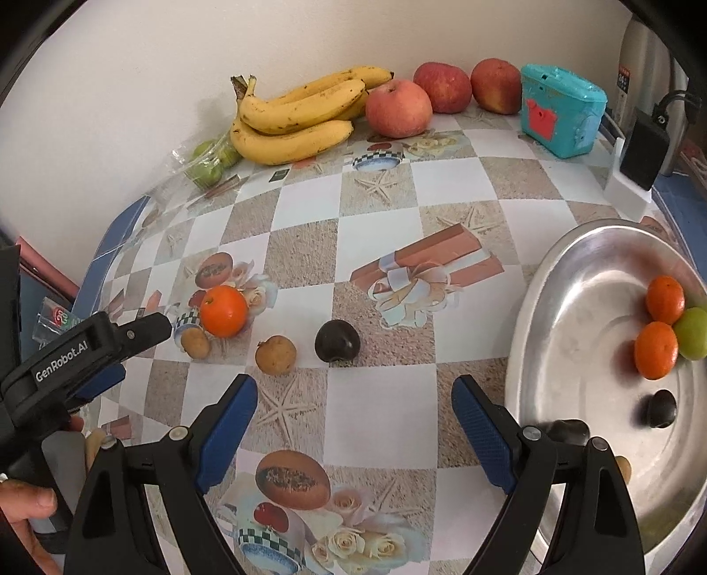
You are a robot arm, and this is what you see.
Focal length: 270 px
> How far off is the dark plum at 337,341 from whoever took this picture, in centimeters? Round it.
15cm
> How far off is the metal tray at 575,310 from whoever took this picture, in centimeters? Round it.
13cm
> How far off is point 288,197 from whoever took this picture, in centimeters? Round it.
25cm
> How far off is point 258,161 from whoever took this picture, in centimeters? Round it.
29cm
